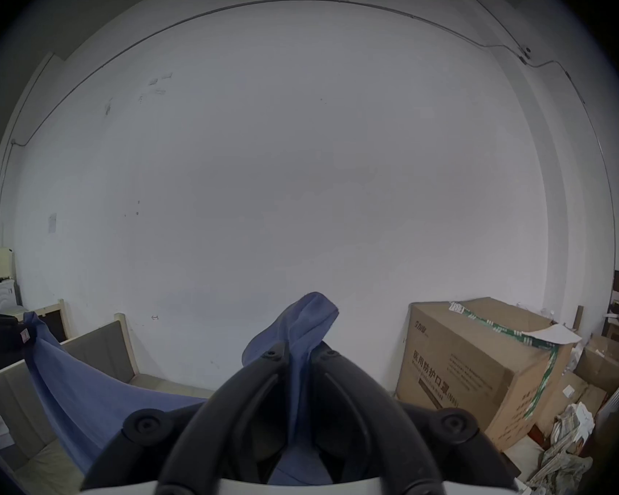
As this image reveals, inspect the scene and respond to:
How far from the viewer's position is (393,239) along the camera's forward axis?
0.841m

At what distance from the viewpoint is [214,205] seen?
82.3 cm

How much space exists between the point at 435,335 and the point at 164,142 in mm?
1513

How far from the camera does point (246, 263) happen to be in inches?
32.68

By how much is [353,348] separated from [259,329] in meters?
0.436

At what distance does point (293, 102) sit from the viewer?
82.2 centimetres

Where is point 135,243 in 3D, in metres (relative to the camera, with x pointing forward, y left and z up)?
(0.814, 0.893, 0.033)

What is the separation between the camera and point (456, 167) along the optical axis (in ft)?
2.735

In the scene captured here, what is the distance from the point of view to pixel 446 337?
55.9 cm

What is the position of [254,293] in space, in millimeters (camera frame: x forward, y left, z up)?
(833, 230, -194)

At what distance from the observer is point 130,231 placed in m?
0.812

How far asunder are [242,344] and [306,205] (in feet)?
2.217

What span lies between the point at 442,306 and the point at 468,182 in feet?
2.099

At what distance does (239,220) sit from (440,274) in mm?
942

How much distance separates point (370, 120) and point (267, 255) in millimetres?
776

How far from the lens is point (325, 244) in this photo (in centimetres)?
83.7

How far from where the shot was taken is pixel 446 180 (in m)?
0.835

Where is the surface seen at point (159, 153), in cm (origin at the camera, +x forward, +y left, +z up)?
(80.9, 76.5, 49.9)
